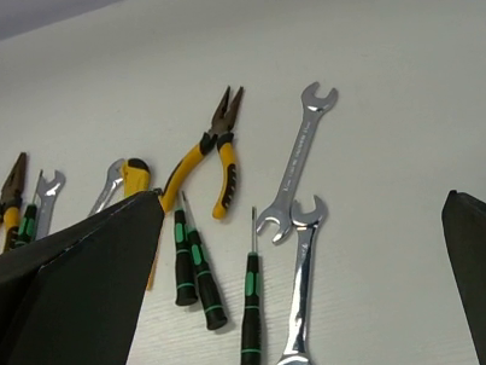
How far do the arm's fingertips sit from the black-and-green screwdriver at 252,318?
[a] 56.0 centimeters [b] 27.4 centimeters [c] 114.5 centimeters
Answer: [b]
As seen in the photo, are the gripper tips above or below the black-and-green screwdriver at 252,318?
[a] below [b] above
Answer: [b]
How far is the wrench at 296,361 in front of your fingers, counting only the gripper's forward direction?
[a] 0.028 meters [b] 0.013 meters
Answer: [a]
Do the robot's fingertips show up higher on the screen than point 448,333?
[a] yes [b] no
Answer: [a]
